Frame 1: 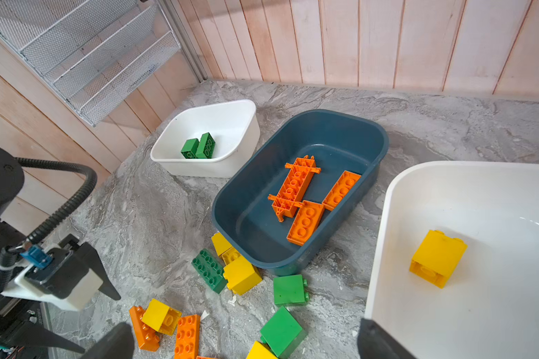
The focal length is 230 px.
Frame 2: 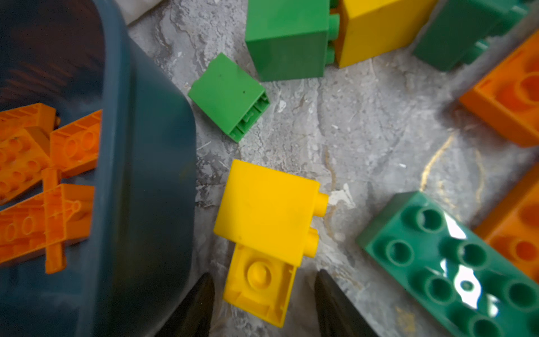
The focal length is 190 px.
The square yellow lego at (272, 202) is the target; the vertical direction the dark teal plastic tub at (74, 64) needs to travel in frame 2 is down.
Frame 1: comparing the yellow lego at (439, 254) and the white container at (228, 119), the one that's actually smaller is the yellow lego.
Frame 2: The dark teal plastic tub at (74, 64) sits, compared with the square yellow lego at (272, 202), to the left in the photo.
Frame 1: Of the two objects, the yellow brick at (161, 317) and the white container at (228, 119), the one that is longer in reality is the white container.
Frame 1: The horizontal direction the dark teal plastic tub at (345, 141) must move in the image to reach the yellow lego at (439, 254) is right.
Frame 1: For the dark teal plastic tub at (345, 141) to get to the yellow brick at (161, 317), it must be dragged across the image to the left.
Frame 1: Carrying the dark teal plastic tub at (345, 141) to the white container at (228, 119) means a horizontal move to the left in the frame.
